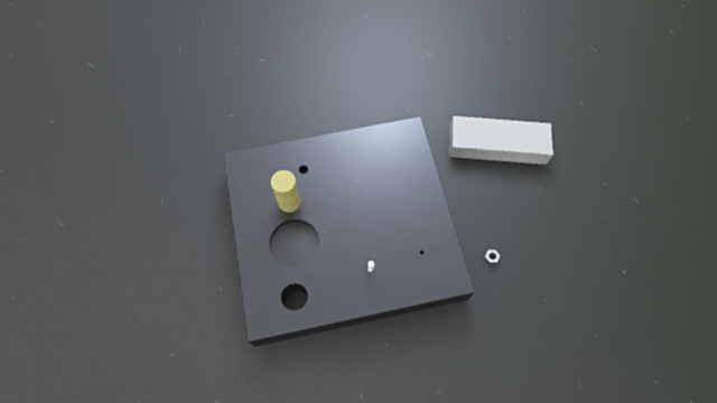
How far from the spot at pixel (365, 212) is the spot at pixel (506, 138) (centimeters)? 18.5 centimeters.
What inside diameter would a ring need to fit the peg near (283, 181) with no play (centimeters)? 2.3 centimeters.
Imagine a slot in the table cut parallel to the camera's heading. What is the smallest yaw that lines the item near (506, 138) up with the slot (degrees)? 85°.
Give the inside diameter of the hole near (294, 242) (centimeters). 5.0 centimeters.
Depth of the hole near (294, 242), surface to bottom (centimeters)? 0.8 centimeters.
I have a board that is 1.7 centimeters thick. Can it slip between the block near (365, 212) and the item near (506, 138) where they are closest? Yes.
